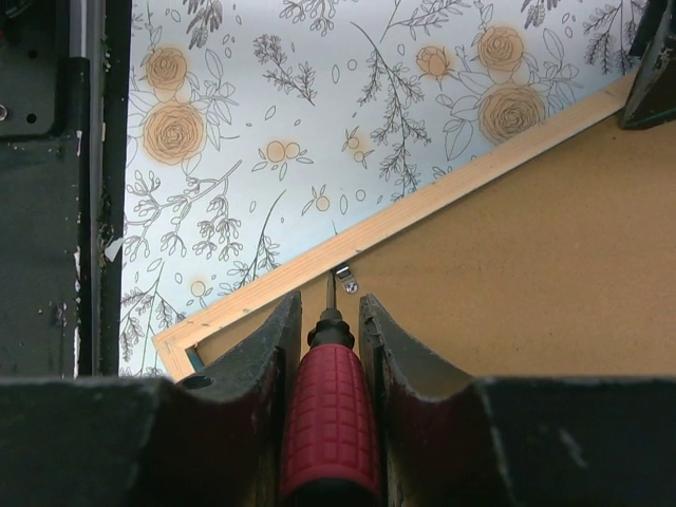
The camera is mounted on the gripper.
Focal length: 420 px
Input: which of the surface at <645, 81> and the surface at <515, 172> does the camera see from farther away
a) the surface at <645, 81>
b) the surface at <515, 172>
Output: b)
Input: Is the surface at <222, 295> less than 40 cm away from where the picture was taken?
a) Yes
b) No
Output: a)
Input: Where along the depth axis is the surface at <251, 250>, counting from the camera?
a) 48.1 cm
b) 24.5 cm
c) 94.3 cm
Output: b)
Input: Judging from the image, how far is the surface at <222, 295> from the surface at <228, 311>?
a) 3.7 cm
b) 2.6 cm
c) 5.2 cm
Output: b)
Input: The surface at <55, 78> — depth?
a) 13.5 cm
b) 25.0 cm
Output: b)
